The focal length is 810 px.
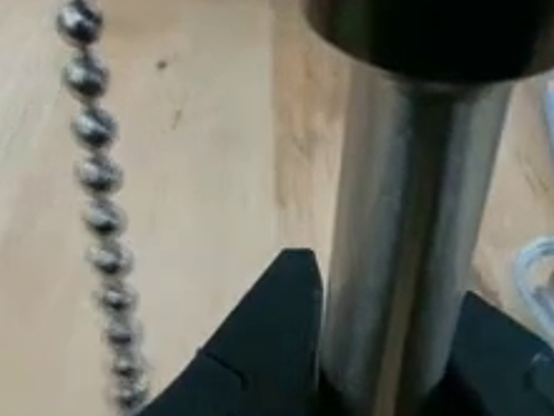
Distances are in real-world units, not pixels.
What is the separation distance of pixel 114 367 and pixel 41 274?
46 millimetres

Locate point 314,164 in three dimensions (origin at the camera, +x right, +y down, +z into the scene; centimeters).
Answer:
(1.4, -1.7, 30.7)

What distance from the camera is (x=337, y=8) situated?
0.198ft

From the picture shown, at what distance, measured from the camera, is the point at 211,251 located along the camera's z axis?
10.60 inches

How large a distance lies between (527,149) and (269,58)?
0.393ft

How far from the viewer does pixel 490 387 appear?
68mm

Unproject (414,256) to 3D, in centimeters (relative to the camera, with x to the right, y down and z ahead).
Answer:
(1.1, 0.4, 6.7)

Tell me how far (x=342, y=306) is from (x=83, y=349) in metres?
0.178

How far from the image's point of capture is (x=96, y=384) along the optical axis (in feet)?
0.749

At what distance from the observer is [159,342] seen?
23.9 centimetres

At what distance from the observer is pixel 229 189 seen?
295 millimetres

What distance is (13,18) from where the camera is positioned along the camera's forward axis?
0.375m

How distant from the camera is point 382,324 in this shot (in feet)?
0.230

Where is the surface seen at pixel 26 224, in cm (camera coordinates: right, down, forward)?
(-8.4, 0.5, 27.3)

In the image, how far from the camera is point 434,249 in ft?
0.220
